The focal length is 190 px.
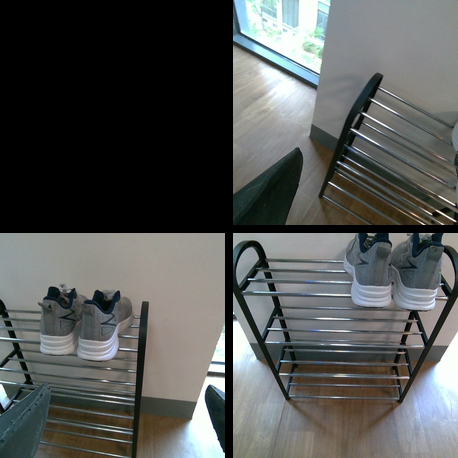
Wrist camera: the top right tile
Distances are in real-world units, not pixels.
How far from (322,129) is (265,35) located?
33.30 inches

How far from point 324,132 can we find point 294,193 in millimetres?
711

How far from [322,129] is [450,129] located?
0.498m

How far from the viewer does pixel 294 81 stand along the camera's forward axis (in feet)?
3.720

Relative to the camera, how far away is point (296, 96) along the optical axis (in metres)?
1.055

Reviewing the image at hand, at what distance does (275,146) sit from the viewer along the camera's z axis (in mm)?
833

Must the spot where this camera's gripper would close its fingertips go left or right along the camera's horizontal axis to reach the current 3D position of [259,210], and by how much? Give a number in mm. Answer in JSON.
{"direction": "left", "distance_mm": 47}

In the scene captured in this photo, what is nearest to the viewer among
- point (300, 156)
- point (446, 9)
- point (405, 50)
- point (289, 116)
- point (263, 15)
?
point (300, 156)

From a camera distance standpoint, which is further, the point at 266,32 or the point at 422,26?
the point at 266,32

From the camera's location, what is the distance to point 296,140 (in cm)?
87.1

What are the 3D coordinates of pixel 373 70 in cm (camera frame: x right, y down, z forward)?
(7.6, -11.2, 49.3)

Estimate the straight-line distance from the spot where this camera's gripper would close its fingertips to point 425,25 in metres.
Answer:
0.373

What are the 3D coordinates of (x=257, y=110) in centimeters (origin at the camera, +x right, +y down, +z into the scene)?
(-42.7, -0.8, 94.1)

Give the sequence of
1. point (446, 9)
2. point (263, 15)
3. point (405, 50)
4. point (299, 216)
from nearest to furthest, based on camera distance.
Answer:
point (446, 9) < point (405, 50) < point (299, 216) < point (263, 15)

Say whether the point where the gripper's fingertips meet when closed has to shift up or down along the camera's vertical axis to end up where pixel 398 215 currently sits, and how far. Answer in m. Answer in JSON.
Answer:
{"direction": "down", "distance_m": 0.392}

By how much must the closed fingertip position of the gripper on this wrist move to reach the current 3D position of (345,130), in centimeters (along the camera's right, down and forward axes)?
(-1.7, 1.5, 29.8)

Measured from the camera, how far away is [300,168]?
3.91 inches

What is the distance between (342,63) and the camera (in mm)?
537

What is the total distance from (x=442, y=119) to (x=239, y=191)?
49.5 cm

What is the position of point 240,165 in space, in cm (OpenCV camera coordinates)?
(-40.6, 20.7, 75.3)

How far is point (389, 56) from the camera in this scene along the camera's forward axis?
45.2 centimetres

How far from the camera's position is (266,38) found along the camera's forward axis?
1.269 metres

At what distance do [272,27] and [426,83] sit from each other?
1.090m

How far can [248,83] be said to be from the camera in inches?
41.26

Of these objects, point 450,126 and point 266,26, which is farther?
point 266,26

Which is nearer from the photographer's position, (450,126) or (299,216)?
(450,126)

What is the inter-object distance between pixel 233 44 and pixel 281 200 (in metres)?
1.433
